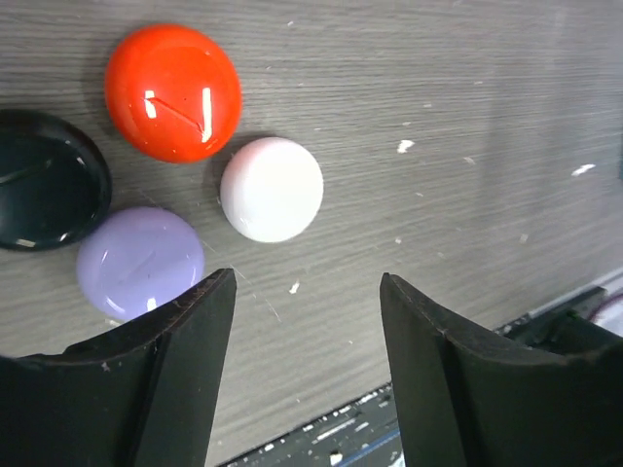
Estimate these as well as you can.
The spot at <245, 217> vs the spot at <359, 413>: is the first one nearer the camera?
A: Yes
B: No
A
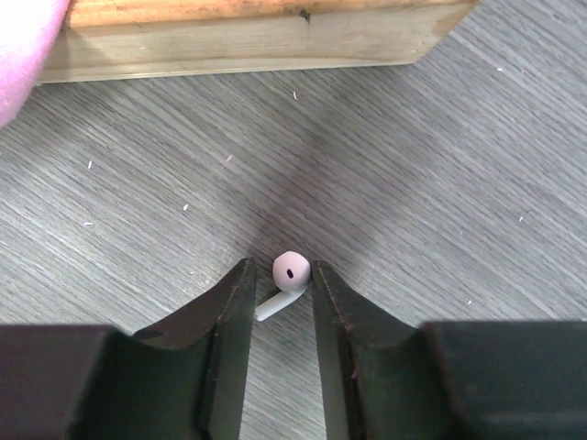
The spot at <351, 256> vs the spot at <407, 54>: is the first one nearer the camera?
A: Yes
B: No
B
